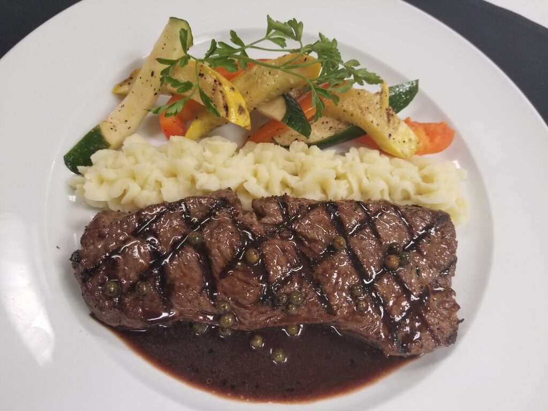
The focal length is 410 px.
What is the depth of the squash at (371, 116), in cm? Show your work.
Endpoints: (327, 100), (414, 154)
Physical span ≈ 5.3 cm
Apparent span = √((414 - 327)² + (154 - 100)²) = 102 px
Depth = focal length · physical span / apparent span = 410 · 5.3 / 102 = 21.3 cm
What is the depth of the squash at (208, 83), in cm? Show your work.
Endpoints: (114, 87), (250, 123)
Physical span ≈ 7.1 cm
Apparent span = √((250 - 114)² + (123 - 87)²) = 141 px
Depth = focal length · physical span / apparent span = 410 · 7.1 / 141 = 20.6 cm
